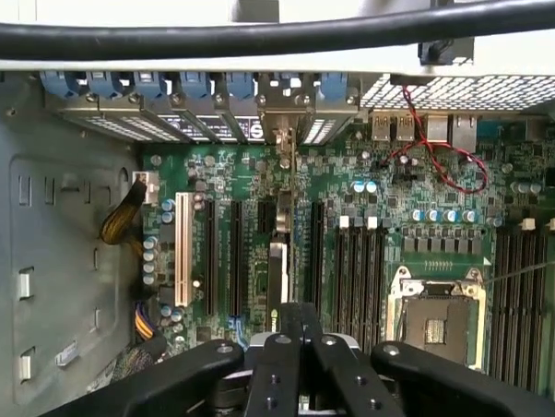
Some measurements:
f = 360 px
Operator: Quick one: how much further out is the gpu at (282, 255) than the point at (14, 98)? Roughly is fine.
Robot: 6 centimetres
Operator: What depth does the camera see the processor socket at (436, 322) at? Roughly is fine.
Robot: 28 centimetres
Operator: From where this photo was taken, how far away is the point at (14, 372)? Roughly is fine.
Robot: 15 centimetres
